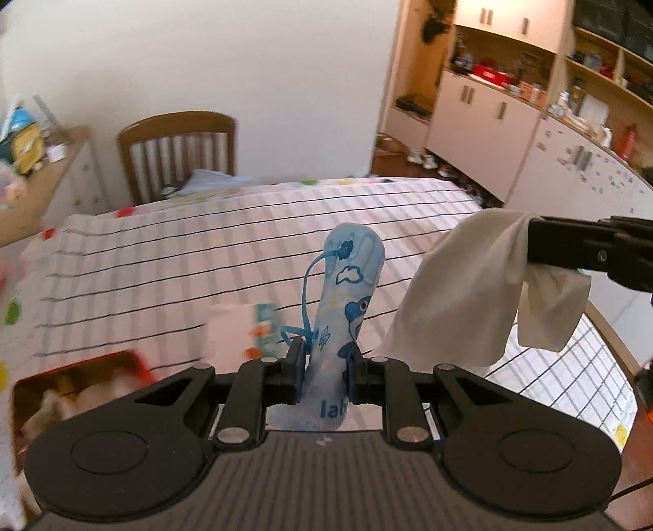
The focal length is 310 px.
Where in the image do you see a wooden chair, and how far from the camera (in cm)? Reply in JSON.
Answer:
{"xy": [180, 151], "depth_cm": 98.4}

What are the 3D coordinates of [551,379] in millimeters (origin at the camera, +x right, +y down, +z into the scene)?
(334, 156, 337)

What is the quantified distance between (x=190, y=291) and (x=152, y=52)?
945 mm

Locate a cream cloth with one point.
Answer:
(469, 294)

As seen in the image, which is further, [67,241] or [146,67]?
[146,67]

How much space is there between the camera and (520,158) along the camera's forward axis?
173.7 cm

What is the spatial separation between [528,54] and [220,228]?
265.3 cm

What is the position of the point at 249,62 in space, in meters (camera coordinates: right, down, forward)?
(-0.273, -0.780, 0.917)

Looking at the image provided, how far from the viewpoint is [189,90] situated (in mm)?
889

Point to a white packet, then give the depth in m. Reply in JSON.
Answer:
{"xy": [241, 331], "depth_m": 0.329}

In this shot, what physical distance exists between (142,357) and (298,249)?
0.277m

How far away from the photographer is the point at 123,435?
50mm

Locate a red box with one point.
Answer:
(74,392)

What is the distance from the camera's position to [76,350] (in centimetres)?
29.0

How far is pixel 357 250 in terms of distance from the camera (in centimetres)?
14.9

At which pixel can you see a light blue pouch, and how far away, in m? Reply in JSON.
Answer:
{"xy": [347, 311], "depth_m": 0.133}

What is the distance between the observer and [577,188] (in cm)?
139.8

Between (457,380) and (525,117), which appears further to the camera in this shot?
(525,117)

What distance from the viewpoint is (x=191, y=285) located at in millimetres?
394

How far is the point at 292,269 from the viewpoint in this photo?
1.443 ft

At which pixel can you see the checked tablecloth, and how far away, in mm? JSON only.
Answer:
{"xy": [204, 262], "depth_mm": 428}

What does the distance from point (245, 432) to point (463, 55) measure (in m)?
2.953
